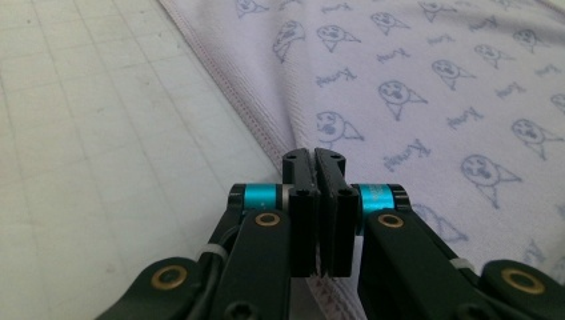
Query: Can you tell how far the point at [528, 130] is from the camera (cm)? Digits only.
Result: 16.7
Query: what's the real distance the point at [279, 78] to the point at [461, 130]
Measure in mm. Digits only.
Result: 101
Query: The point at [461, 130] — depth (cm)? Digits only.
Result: 15.4
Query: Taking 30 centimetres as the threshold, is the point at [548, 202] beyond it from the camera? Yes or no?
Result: No.
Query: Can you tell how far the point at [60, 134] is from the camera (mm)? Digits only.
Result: 115
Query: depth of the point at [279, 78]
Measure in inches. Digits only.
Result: 5.7
